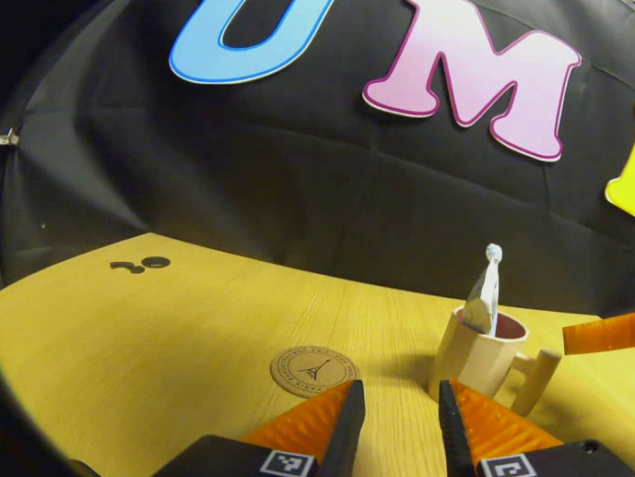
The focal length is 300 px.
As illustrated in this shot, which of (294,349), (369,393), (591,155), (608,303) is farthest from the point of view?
(608,303)

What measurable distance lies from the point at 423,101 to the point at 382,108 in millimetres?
64

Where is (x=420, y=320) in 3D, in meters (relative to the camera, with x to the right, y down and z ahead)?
(0.153, 0.144, 0.416)

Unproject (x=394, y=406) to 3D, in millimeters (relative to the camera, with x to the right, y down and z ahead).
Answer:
(58, 172, 220)

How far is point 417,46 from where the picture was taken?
359 mm

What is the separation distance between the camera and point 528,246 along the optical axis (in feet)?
1.454

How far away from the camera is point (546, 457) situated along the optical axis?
4.3cm

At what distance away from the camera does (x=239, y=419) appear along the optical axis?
188mm

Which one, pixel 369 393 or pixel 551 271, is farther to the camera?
pixel 551 271

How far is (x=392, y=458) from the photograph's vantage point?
6.12 inches

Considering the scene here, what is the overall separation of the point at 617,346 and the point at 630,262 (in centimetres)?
57.3

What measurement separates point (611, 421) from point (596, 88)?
2.093 ft

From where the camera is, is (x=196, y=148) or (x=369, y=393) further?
(x=196, y=148)

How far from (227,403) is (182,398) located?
0.040 m

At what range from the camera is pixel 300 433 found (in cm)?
9.1

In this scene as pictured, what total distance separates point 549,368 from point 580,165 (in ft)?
1.462

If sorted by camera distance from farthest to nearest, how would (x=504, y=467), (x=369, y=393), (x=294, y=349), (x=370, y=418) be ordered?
1. (x=294, y=349)
2. (x=369, y=393)
3. (x=370, y=418)
4. (x=504, y=467)

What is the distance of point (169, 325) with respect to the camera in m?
0.305

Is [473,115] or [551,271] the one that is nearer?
[473,115]

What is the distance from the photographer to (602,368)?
0.812ft

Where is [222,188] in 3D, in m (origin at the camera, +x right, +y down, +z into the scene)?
(-0.182, -0.103, 0.529)

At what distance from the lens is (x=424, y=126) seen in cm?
40.4

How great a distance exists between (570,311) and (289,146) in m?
0.736
